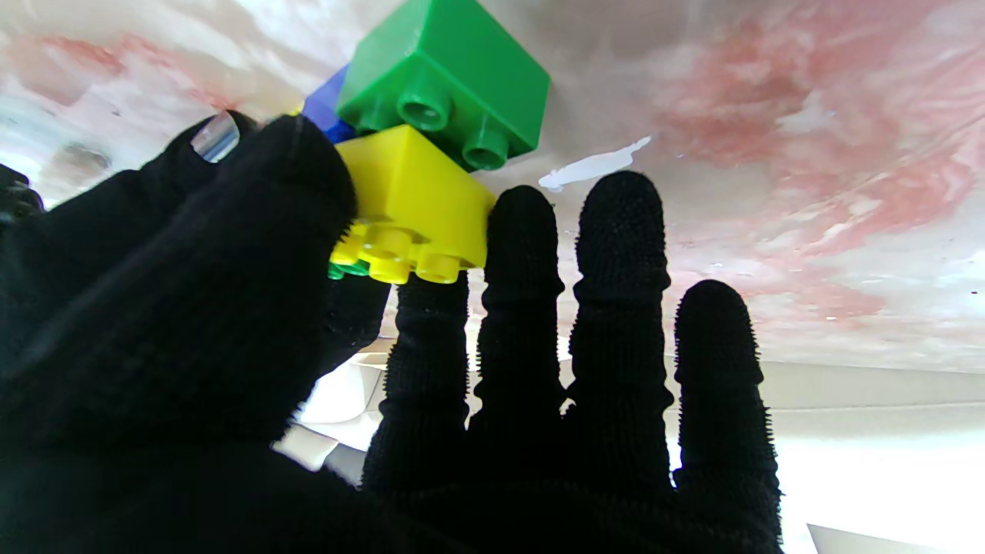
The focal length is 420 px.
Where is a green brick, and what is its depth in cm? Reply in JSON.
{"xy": [442, 75], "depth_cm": 7.8}
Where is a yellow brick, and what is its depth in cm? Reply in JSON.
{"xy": [425, 205], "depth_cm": 9.4}
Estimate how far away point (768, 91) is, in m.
0.093
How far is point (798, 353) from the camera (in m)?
0.333
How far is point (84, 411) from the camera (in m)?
0.045
